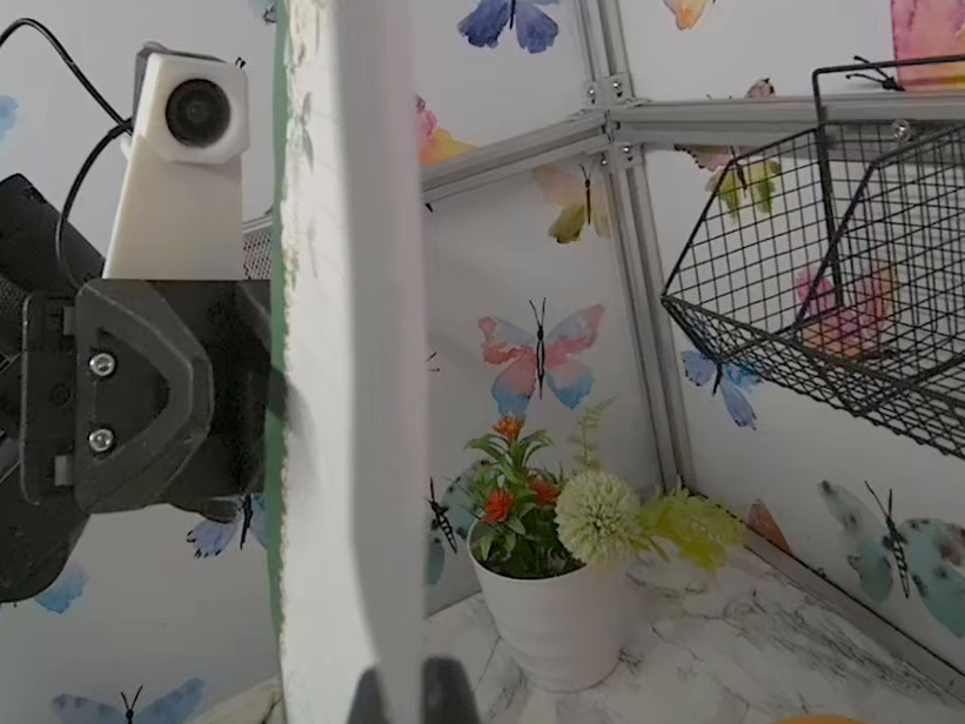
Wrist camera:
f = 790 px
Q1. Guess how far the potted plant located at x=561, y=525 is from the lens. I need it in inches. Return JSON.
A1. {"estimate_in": 23.5}

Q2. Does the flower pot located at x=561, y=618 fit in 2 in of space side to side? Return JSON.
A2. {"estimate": false}

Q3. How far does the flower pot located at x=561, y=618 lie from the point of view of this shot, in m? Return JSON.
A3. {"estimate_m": 0.611}

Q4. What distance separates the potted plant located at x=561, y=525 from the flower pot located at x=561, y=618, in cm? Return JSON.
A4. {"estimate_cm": 7.3}

